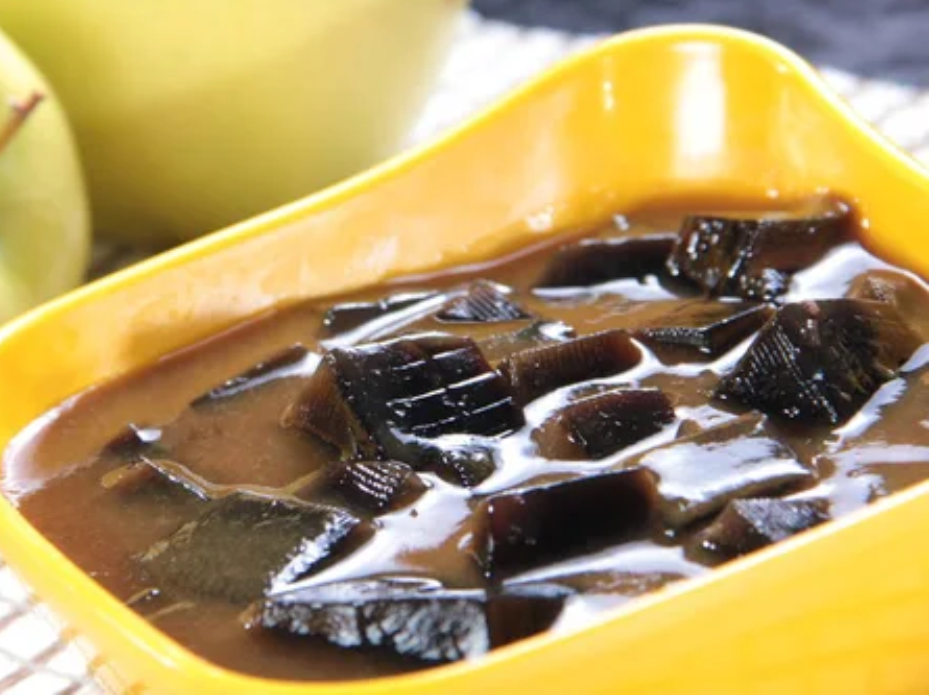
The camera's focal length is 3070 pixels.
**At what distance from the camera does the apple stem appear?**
43.4 cm

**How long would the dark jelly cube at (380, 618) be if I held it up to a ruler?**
2.5 cm

